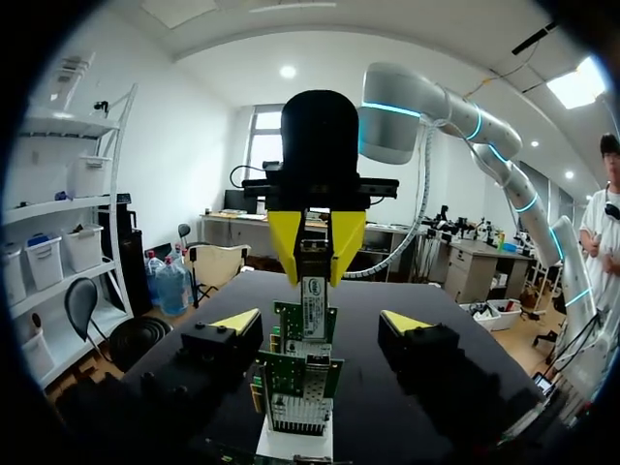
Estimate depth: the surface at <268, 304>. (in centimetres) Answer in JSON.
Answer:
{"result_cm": 45.5}
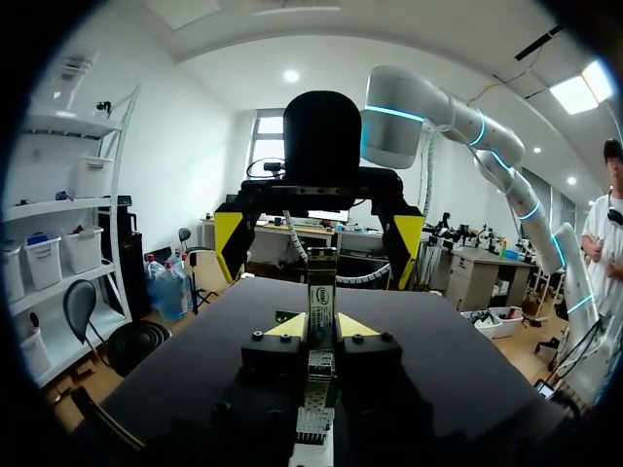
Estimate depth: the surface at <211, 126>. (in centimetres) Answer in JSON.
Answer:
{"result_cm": 232.7}
